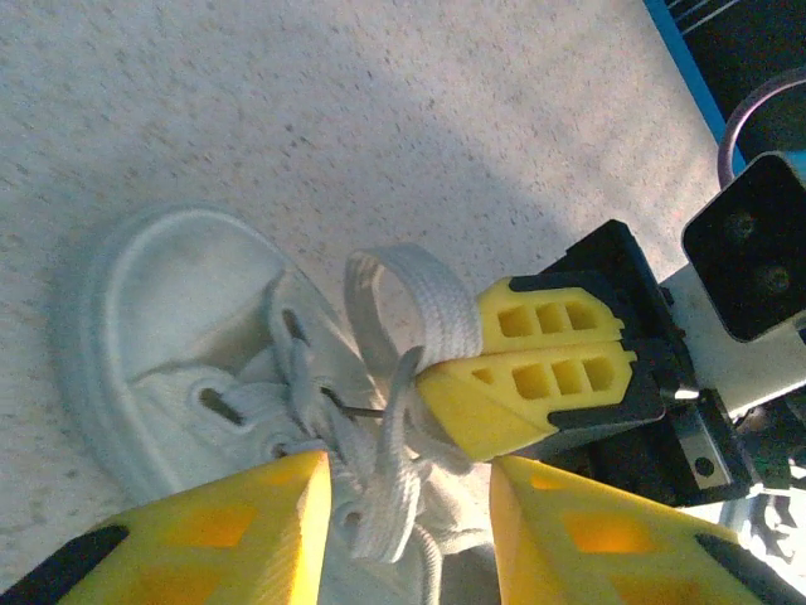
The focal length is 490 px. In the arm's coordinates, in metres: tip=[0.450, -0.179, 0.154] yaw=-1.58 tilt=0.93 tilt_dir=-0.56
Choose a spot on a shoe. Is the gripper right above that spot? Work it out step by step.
Shoe: at (208, 364)
Going straight down, the gripper lands at: (219, 459)
Error right in the picture: about -0.019 m
Error up in the picture: about 0.033 m
Picture right, in the arm's axes = (cos(yaw), sin(yaw)) = (cos(-1.58), sin(-1.58)) = (-0.009, -1.000)
Picture up, in the arm's axes = (-sin(yaw), cos(yaw)) = (1.000, -0.009)
Move = error right * picture right + error up * picture up = -0.019 * (-0.009, -1.000) + 0.033 * (1.000, -0.009) = (0.033, 0.019) m
New position = tip + move = (0.450, -0.179) + (0.033, 0.019) = (0.483, -0.160) m
Distance to move = sqrt(0.033^2 + 0.019^2) = 0.038 m
Lined up (within 0.02 m)? 0.038 >= 0.02, so no
